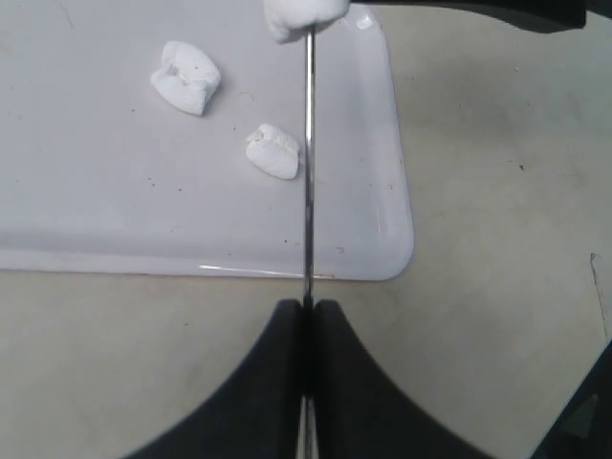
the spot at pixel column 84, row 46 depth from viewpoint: 21.5 cm
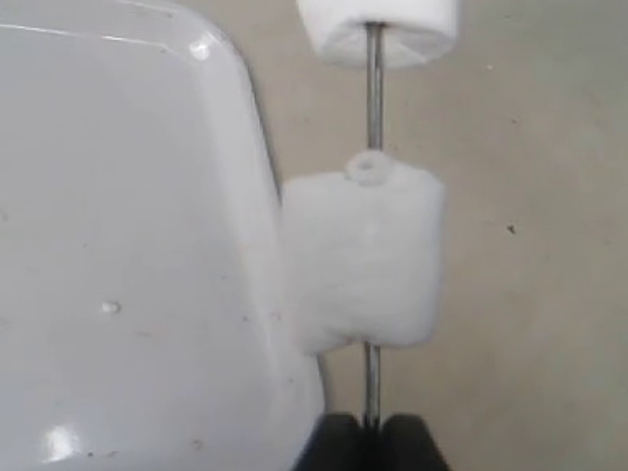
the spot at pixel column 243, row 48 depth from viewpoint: 35.8 cm
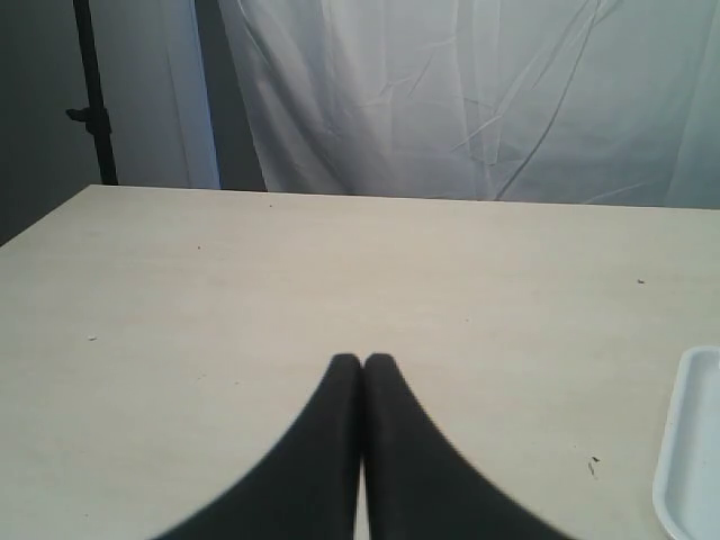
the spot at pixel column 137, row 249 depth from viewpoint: 56.9 cm
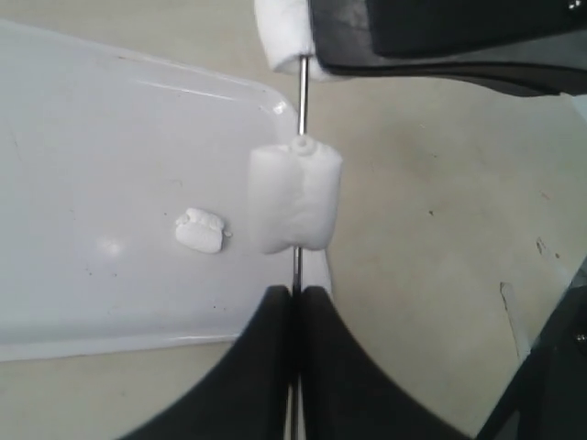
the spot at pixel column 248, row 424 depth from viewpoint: 6.1 cm
